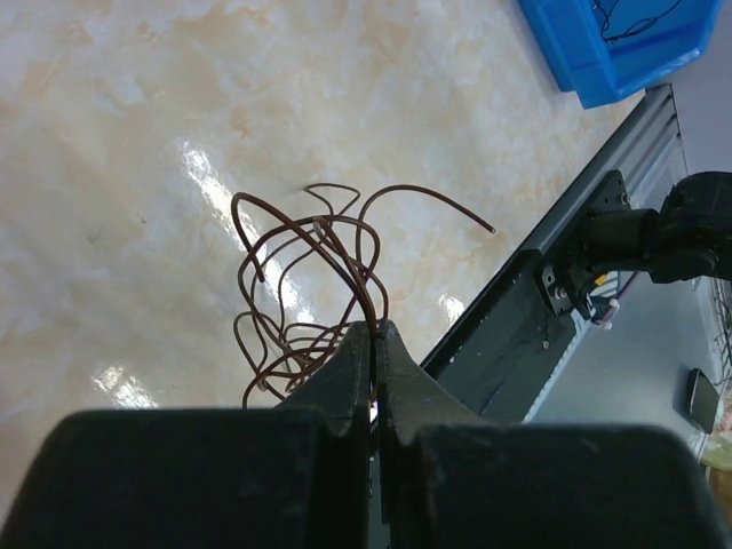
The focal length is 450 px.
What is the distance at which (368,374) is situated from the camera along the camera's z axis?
100 mm

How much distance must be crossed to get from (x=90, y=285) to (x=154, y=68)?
4.26 inches

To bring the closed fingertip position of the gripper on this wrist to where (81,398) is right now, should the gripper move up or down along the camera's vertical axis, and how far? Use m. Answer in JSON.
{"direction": "down", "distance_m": 0.037}

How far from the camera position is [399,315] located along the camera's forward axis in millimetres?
323

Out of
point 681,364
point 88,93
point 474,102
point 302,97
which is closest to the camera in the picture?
point 88,93

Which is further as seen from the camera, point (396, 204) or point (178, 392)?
point (396, 204)

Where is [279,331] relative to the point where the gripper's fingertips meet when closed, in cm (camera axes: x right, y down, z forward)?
(-5.5, 1.4, 11.5)

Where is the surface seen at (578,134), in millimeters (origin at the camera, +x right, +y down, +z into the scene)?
(217, -148, 467)

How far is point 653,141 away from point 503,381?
0.418m

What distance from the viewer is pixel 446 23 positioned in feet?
1.108

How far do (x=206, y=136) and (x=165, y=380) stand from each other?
127mm

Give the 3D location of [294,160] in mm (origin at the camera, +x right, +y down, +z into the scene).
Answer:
(-46, -68, 264)

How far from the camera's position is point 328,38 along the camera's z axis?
0.274 meters

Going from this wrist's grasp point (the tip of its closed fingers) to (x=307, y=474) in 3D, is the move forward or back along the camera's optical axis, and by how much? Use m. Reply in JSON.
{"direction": "back", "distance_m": 0.114}

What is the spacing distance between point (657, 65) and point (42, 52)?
0.441m

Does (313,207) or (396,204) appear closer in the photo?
(313,207)

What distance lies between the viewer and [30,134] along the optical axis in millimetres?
186

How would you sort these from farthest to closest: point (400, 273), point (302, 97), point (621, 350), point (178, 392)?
point (621, 350) → point (400, 273) → point (302, 97) → point (178, 392)

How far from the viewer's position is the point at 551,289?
43.1 centimetres

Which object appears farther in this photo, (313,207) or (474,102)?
(474,102)

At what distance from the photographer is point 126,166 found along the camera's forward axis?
209mm

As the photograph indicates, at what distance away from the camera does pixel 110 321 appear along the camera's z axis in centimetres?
20.8

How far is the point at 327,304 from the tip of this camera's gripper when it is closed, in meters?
0.138

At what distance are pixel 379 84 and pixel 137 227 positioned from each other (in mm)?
180

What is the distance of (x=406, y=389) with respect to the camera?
0.291ft

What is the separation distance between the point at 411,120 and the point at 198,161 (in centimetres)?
15.7

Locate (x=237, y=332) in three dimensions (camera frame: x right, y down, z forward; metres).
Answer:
(-0.075, 0.032, 0.247)
